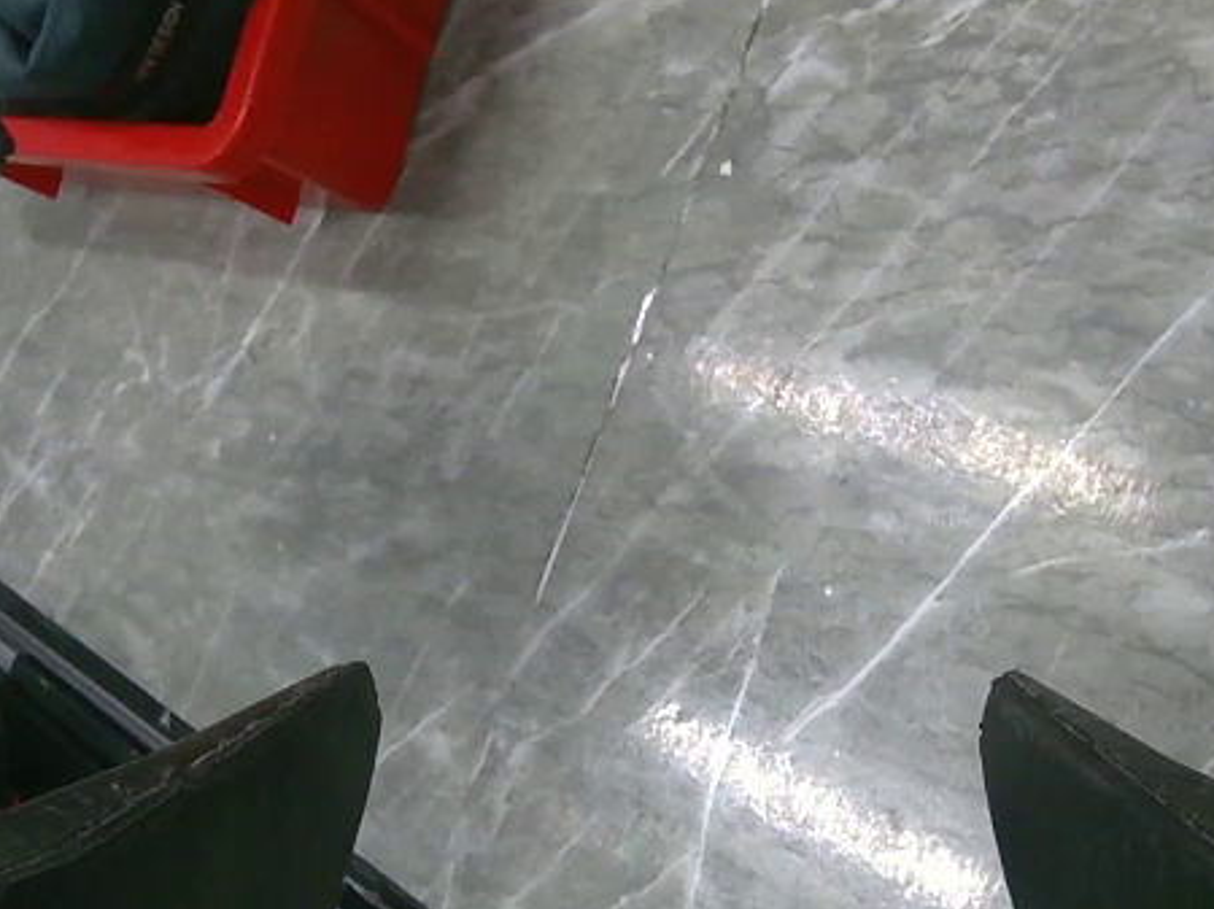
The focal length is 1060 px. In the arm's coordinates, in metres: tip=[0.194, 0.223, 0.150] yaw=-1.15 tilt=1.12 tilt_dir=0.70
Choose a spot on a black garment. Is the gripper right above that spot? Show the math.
Black garment: at (31, 17)
Where the gripper would land: (969, 718)
Gap right in the picture ~ -0.258 m
Gap up in the picture ~ 0.221 m
Picture right, in the arm's axes = (cos(yaw), sin(yaw)) = (cos(-1.15), sin(-1.15)) = (0.408, -0.913)
Picture up, in the arm's axes = (-sin(yaw), cos(yaw)) = (0.913, 0.408)
Move = gap right * picture right + gap up * picture up = -0.258 * (0.408, -0.913) + 0.221 * (0.913, 0.408) = (0.097, 0.326) m
Goal = tip + move = (0.194, 0.223) + (0.097, 0.326) = (0.291, 0.549) m
Length of the move = sqrt(0.097**2 + 0.326**2) = 0.340 m
Lined up (within 0.02 m)? 0.340 >= 0.02, so no
